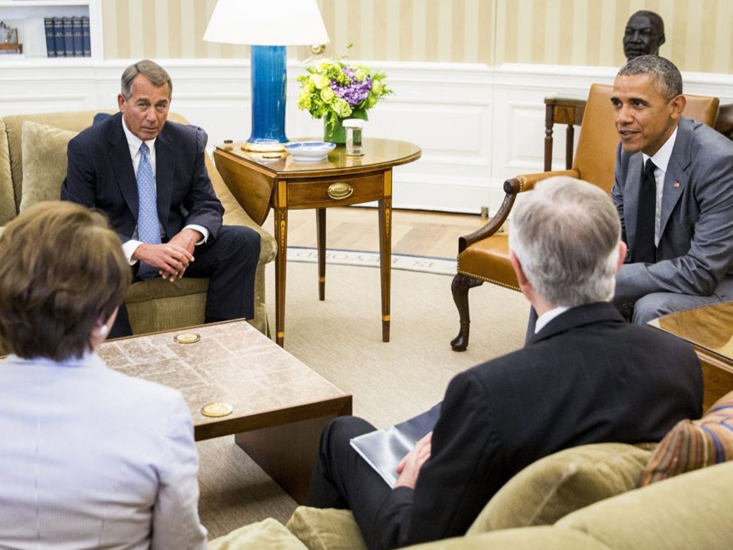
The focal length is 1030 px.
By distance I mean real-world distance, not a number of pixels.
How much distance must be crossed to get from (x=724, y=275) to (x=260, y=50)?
2017 mm

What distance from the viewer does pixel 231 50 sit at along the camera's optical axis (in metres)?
6.47

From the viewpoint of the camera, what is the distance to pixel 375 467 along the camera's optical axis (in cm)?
199

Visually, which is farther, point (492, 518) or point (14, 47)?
point (14, 47)

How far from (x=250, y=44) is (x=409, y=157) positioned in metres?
0.77

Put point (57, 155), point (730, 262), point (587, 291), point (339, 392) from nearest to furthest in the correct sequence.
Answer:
point (587, 291), point (339, 392), point (730, 262), point (57, 155)

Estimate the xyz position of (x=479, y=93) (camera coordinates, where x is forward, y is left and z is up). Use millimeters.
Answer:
(6234, -683, 1098)

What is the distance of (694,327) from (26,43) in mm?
4991

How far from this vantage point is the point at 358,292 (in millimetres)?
4836

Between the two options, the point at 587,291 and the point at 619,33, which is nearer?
the point at 587,291

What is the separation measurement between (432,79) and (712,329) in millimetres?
3797

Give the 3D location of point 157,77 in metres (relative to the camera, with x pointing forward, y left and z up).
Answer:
(3.58, 0.73, 0.69)

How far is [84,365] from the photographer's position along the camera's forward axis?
4.80ft

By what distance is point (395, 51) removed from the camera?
6335mm

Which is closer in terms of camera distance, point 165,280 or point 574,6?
point 165,280

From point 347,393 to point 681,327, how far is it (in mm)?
910

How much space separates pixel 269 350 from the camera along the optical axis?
9.92ft

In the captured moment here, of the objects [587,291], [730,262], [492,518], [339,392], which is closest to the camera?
[492,518]

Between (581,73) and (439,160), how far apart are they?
1033 mm

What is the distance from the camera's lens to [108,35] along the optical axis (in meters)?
6.36

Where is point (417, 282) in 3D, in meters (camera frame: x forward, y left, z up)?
(5.01, -0.25, -0.03)

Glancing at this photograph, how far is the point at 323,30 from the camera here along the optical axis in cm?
419

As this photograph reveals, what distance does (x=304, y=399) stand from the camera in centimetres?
267
